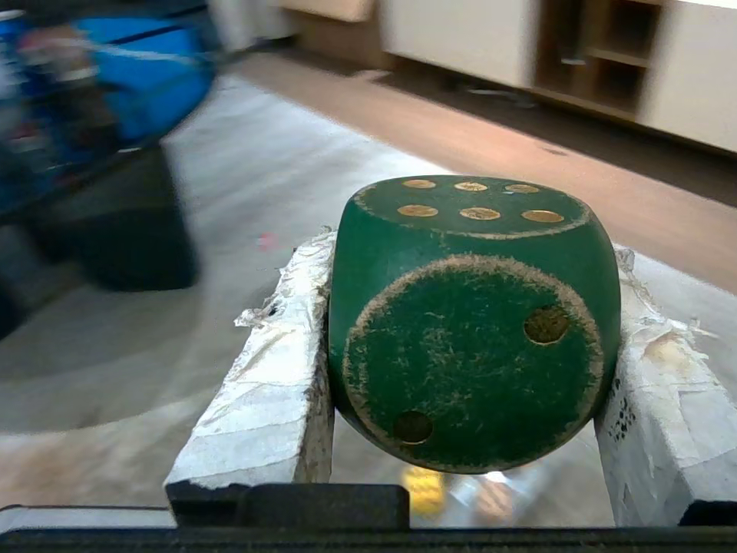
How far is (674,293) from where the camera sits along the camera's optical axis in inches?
37.56

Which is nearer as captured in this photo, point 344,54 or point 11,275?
point 11,275

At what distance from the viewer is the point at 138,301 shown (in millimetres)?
1132

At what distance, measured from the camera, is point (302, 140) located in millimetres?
1613

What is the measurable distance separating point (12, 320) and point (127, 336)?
271 mm

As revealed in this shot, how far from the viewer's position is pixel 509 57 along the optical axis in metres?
1.457

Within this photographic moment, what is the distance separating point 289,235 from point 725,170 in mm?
1177

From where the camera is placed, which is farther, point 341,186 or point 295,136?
point 295,136

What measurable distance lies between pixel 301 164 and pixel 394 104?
46.4cm

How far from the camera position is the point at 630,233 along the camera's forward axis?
43.73 inches

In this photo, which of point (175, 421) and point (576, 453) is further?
point (175, 421)

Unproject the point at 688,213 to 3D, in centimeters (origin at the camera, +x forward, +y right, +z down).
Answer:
(114.3, 78.5, -15.6)

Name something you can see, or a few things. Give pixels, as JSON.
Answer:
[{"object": "dark green die", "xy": [472, 322]}]

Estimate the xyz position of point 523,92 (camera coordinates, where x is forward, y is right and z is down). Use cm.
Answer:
(167.2, 53.6, -63.9)

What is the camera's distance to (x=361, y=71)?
1.978 m

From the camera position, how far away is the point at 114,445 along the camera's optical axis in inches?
34.16

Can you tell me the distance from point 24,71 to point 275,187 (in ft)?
2.093

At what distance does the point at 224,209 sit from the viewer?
1370 mm
